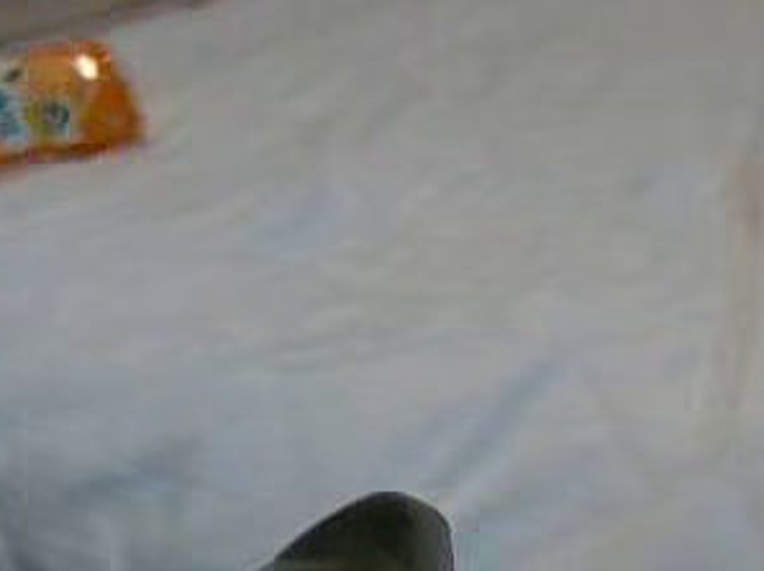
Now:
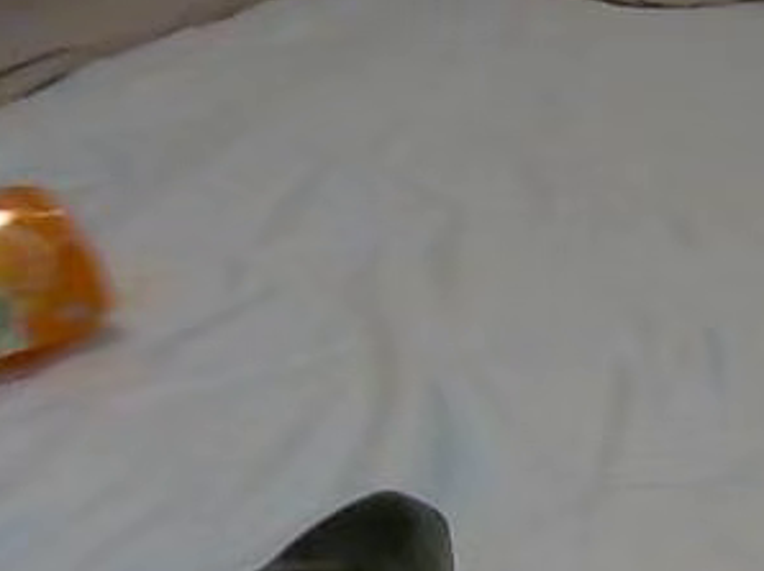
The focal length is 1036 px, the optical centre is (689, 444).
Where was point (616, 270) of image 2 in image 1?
[509, 132]
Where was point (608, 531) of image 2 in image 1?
[380, 261]
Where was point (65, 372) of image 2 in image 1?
[105, 161]
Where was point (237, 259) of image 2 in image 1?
[250, 112]
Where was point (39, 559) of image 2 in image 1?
[44, 242]
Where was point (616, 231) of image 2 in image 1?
[532, 110]
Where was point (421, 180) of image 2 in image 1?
[412, 73]
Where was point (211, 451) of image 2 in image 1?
[167, 204]
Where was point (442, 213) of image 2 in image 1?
[411, 93]
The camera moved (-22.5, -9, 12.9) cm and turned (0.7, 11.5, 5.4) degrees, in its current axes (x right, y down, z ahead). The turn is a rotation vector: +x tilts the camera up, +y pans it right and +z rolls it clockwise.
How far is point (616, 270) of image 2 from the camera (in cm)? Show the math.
Same point in image 1: (509, 132)
Lens distortion: small
Corrected for the turn = (509, 132) rotated by (-0.7, -11.5, -5.4) degrees = (255, 157)
Shift in x = 255 - 616 = -361 px
Pixels from centre = 255 - 689 = -434 px
Depth = (focal length * move right - pixels from centre * move ahead) / shift = (1036 * (-22.5) - (-434) * 12.9) / (-361) = (-23310 - (-5598.6)) / (-361) = -17711.4 / (-361) = 49.1 cm
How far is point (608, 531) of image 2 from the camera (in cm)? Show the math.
Same point in image 1: (380, 261)
Lens distortion: small
Corrected for the turn = (380, 261) rotated by (-0.7, -11.5, -5.4) degrees = (119, 301)
Shift in x = 119 - 608 = -489 px
Pixels from centre = 119 - 689 = -570 px
Depth = (focal length * move right - pixels from centre * move ahead) / shift = (1036 * (-22.5) - (-570) * 12.9) / (-489) = (-23310 - (-7353)) / (-489) = -15957 / (-489) = 32.6 cm
